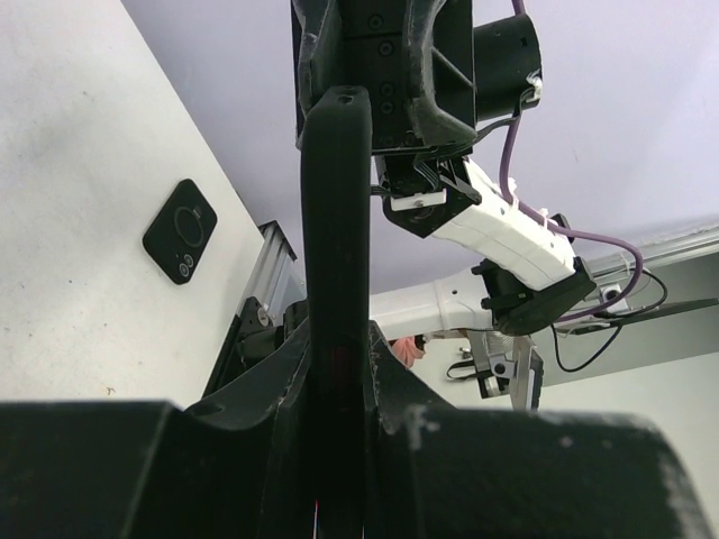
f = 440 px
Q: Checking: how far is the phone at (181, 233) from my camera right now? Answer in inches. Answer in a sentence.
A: The range from the camera to the phone at (181, 233) is 21.4 inches.
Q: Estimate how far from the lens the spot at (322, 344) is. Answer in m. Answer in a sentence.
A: The depth of the spot at (322, 344) is 0.095 meters.
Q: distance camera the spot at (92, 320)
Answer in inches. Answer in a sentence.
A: The spot at (92, 320) lies at roughly 15.7 inches from the camera.
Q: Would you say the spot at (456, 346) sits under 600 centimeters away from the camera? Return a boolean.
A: true
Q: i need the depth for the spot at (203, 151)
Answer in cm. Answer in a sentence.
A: The camera sees the spot at (203, 151) at a depth of 67.2 centimeters.
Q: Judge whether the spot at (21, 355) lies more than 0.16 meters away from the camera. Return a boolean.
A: true
